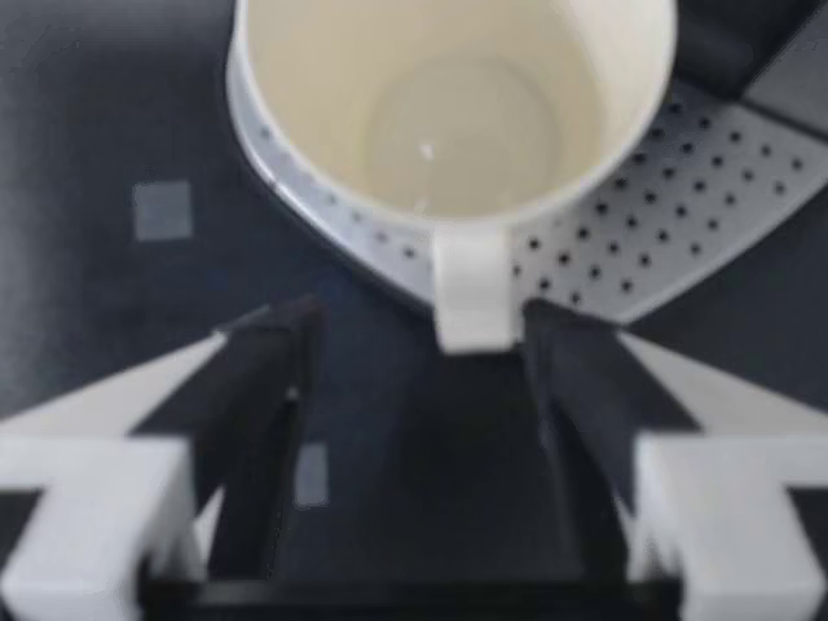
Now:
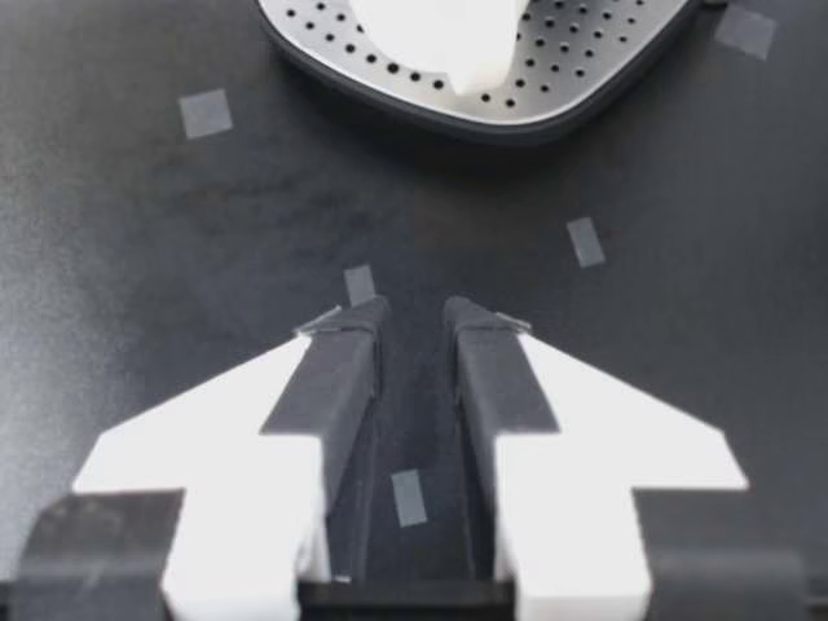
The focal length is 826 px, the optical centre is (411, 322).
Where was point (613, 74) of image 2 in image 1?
[671, 296]
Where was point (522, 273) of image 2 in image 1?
[506, 495]
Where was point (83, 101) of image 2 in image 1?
[21, 166]
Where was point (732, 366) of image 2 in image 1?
out of view
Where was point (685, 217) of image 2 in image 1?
hidden
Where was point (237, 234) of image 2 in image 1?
hidden
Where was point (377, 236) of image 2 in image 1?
[340, 411]
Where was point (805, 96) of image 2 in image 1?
out of view
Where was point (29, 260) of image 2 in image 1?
out of view
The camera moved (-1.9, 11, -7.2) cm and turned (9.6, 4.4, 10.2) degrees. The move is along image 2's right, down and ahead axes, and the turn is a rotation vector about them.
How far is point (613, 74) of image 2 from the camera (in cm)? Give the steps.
Match in image 1: (671, 296)
Lens distortion: small
With the camera's turn undone = (671, 296) rotated by (-9.6, -4.4, -10.2) degrees = (608, 394)
Parallax in y = 394 - 74 = 320 px
Pixels from centre = 394 - 322 = 72 px
Depth = (focal length · move down - pixels from centre · move ahead) / parallax = (826 · 11 - 72 · (-7.2)) / 320 = (9086 - (-518.4)) / 320 = 9604.4 / 320 = 30.0 cm
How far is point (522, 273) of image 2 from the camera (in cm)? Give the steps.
Match in image 1: (506, 495)
Lens distortion: small
With the camera's turn undone = (506, 495) rotated by (-9.6, -4.4, -10.2) degrees = (488, 628)
Parallax in y = 628 - 273 = 355 px
Pixels from centre = 628 - 322 = 306 px
Depth = (focal length · move down - pixels from centre · move ahead) / parallax = (826 · 11 - 306 · (-7.2)) / 355 = (9086 - (-2203.2)) / 355 = 11289.2 / 355 = 31.8 cm
